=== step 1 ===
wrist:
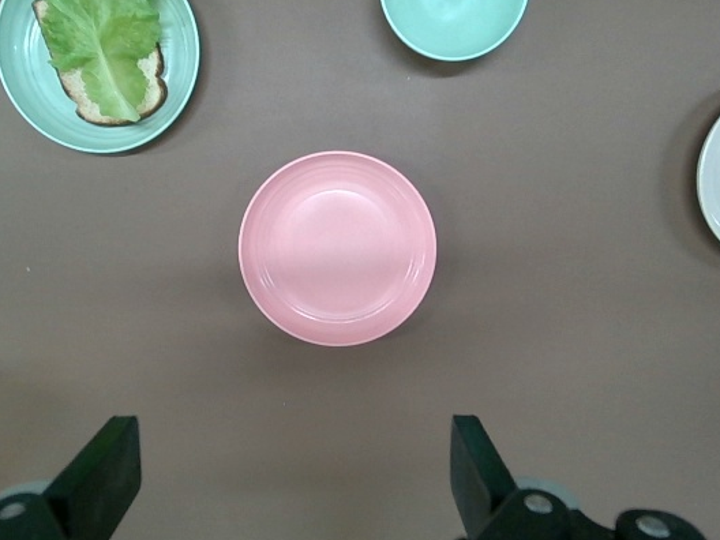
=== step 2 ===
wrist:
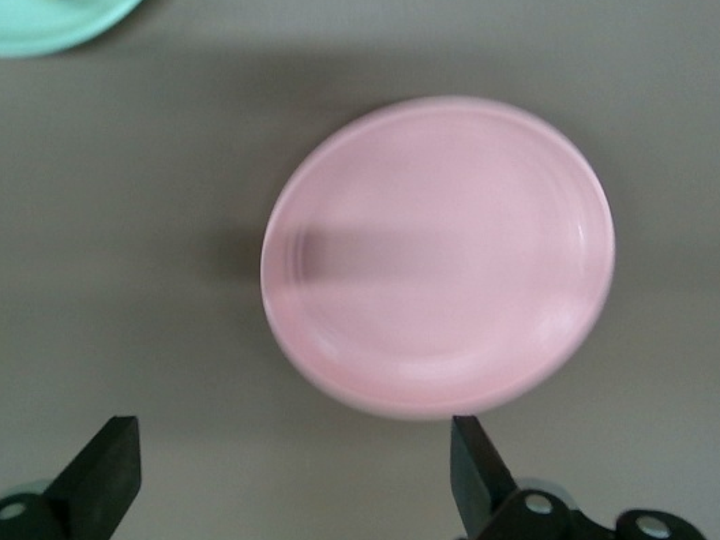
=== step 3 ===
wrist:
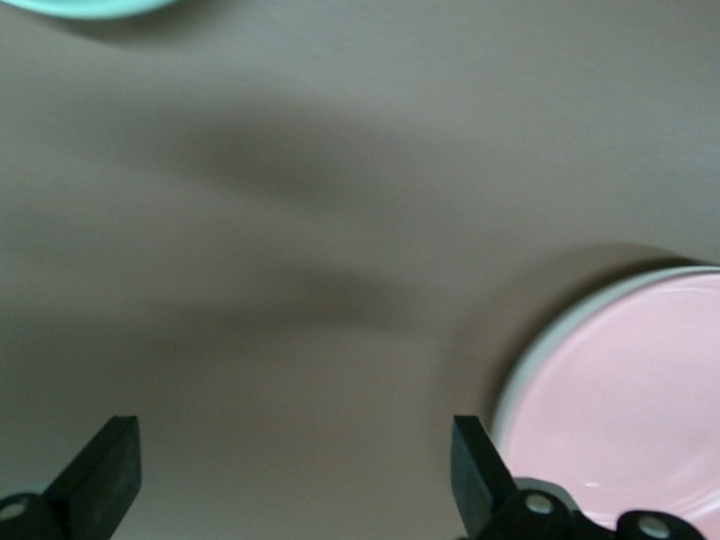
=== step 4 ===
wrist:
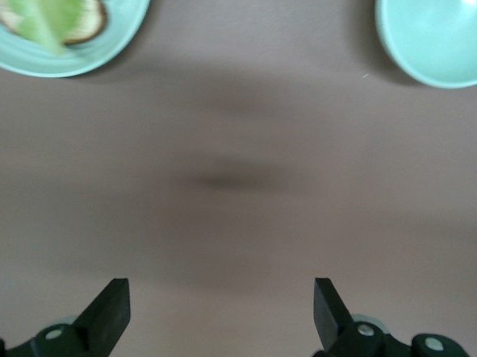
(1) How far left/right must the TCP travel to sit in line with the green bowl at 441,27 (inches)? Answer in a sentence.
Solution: To be in line with the green bowl at 441,27, the fingertips should slide 7 inches right.
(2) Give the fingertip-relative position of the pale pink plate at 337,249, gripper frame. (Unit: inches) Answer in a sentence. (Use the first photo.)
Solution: The gripper-frame move from the fingertips to the pale pink plate at 337,249 is 1 inch right, 0 inches up and 15 inches forward.
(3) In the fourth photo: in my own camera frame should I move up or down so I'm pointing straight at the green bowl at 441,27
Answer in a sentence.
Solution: As shown by the wrist cam, the gripper reaches the green bowl at 441,27 in aim by moving up.
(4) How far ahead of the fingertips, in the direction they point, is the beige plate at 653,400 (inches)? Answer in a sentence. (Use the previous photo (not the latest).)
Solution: Only counting the approach direction, the beige plate at 653,400 is forward of the fingertip plane by 5 inches.
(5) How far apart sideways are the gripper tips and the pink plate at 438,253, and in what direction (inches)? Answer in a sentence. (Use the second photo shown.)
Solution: The left-right offset of the pink plate at 438,253 with respect to the end effector is 3 inches right.
